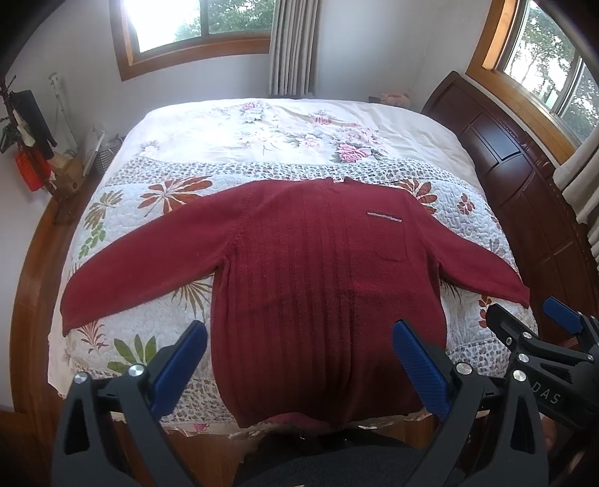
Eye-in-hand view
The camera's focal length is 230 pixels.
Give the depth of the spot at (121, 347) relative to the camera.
31.0 cm.
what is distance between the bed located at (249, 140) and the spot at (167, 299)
82.4 cm.
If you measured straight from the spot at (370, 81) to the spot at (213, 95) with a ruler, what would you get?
137.4 cm.
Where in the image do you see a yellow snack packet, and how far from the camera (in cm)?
I can't answer that: there isn't a yellow snack packet in the photo.
